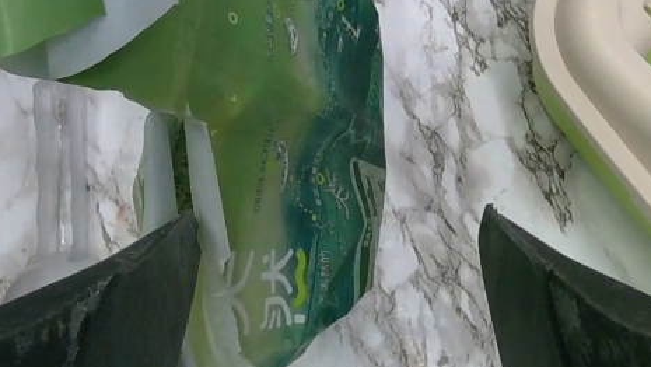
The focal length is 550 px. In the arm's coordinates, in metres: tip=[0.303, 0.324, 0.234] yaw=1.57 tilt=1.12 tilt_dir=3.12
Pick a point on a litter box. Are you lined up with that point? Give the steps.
Litter box: pixel (639, 6)
Where the gripper would land if lowered straight down: (335, 255)
Gap right in the image: about 0.170 m
Gap up in the image: about 0.137 m
Image right, in the arm's axes = (cos(yaw), sin(yaw)) = (cos(1.57), sin(1.57)) = (0.001, 1.000)
Image up, in the arm's axes = (-sin(yaw), cos(yaw)) = (-1.000, 0.001)
Move = gap right * image right + gap up * image up = 0.170 * (0.001, 1.000) + 0.137 * (-1.000, 0.001) = (-0.137, 0.170) m
Target = tip + move = (0.303, 0.324) + (-0.137, 0.170) = (0.166, 0.494) m
Length of the move = sqrt((-0.137)^2 + 0.170^2) = 0.218 m
Lined up (within 0.02 m)? 0.218 >= 0.02, so no
